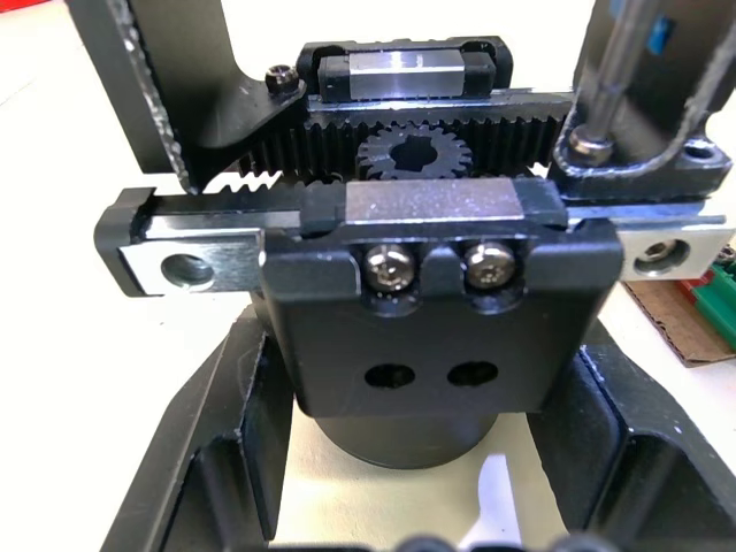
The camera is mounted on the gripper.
Prompt: Kindly provide the distance between the spot at (452, 145) and the spot at (94, 357). Use cm.
Response: ~10 cm

Prompt: I need to know if the spot at (271, 105) is closer than 4.1 cm to the camera. Reply YES or NO.
Response: NO

Prompt: How far off is the spot at (82, 317) from the spot at (271, 105)? Use cm.
Response: Approximately 9 cm.

Prompt: Work out how far the spot at (299, 93) is from the camera's viewpoint. Use cm.
Response: The camera is 7 cm from the spot at (299, 93).

Prompt: What's the camera depth reading for the spot at (82, 317)? Use cm.
Response: Roughly 12 cm.

